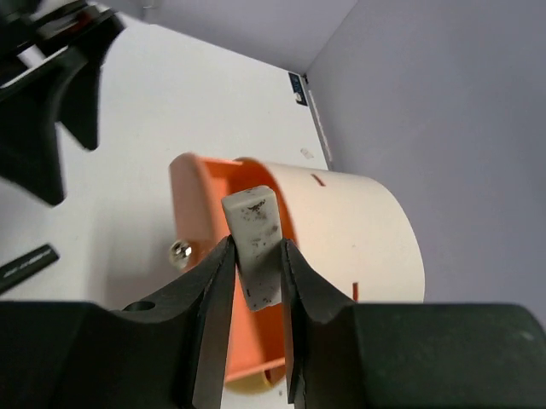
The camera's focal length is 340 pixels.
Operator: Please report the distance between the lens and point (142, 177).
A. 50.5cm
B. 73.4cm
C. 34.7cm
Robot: A
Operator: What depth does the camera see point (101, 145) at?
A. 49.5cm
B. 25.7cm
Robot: A
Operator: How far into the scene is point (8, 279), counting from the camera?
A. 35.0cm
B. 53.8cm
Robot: A
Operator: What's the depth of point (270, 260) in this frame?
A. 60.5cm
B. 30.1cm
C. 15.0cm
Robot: C
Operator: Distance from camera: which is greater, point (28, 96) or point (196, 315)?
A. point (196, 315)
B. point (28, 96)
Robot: B
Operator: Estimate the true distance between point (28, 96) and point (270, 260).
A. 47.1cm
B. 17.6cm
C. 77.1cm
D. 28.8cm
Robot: B
